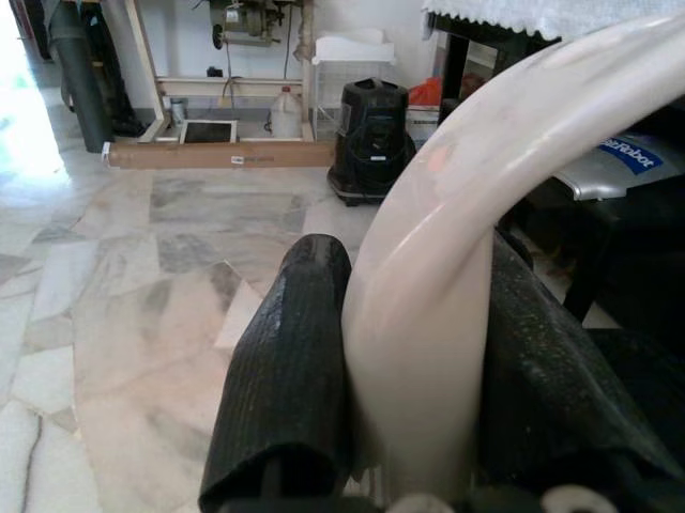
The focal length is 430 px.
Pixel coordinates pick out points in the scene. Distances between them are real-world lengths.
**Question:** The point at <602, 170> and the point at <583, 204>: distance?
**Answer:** About 7.3 cm

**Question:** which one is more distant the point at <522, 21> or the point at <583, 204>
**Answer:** The point at <522, 21>

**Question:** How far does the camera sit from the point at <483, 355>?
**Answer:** About 6.0 cm

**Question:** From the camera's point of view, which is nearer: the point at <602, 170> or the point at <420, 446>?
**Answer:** The point at <420, 446>

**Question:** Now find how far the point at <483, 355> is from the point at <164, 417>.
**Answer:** About 87.7 cm

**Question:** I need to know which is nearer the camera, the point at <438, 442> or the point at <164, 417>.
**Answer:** The point at <438, 442>

